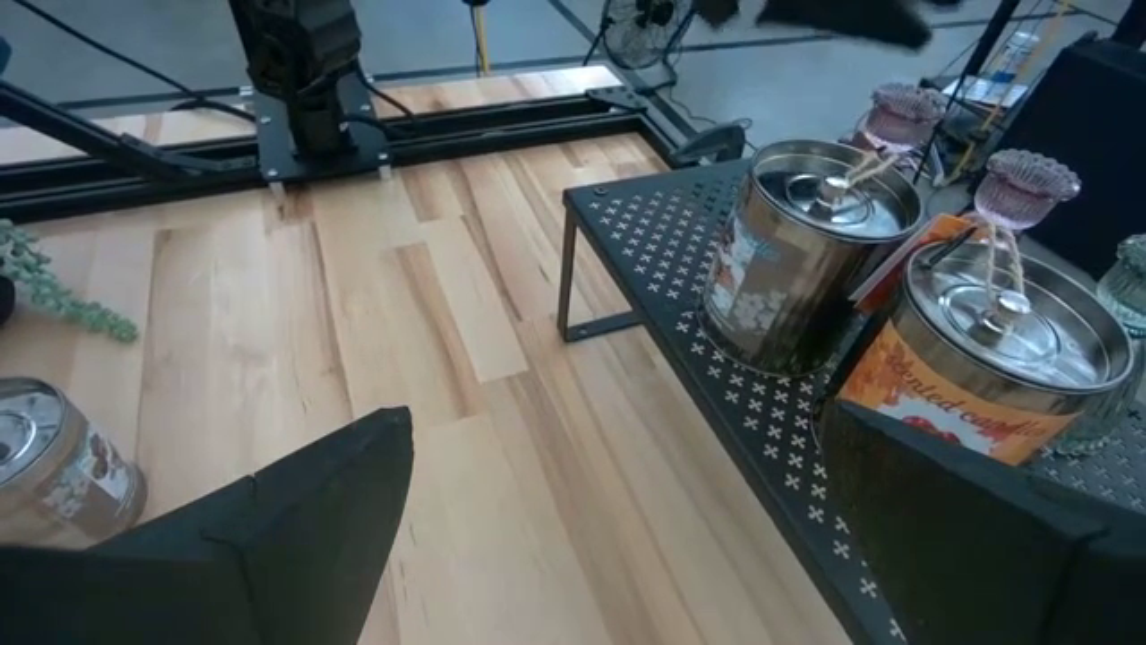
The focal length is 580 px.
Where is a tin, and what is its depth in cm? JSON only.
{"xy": [813, 230], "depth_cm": 23.2}
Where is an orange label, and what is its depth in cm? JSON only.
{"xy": [892, 386], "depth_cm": 21.8}
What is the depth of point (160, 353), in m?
0.440
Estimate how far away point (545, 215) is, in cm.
59.3
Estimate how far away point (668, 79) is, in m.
2.801
